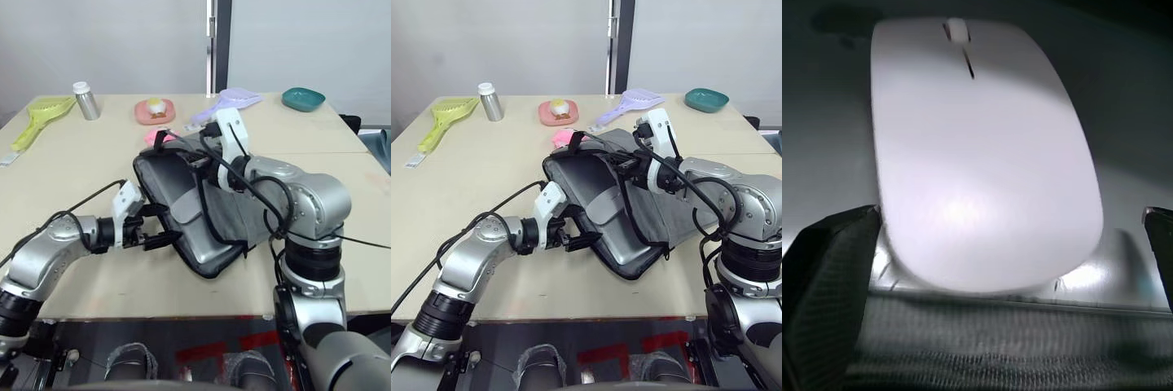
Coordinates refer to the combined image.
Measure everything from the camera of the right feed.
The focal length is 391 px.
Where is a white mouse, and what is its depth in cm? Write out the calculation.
Pixel: (978, 160)
Edge pixels: (876, 163), (1086, 141)
Size in pixels = √((1086 - 876)² + (163 - 141)²) = 211 px
True size ≈ 5.9 cm
Distance from the camera = focal length × true size / size in pixels = 391 × 5.9 / 211 = 10.9 cm
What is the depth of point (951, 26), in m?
0.13
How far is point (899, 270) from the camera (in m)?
0.10
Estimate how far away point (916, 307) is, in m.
0.10
